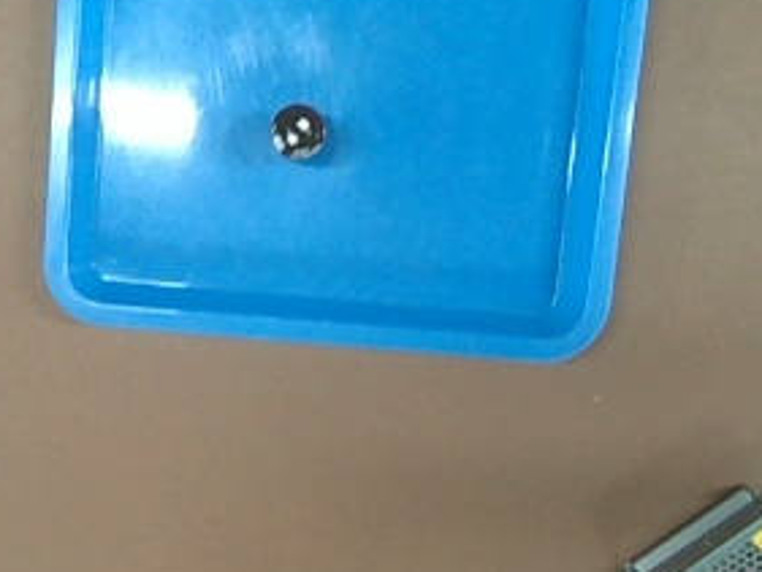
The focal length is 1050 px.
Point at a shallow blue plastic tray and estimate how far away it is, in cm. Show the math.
Pixel: (456, 28)
Endpoints: (56, 91), (630, 131)
Size in pixels = √((630 − 56)² + (131 − 91)²) = 575 px
Actual size ≈ 33.3 cm
Distance from the camera = focal length × actual size ÷ size in pixels = 1050 × 33.3 ÷ 575 = 60.8 cm
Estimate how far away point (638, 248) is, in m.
0.637
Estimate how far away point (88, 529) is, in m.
0.677
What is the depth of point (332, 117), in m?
0.633
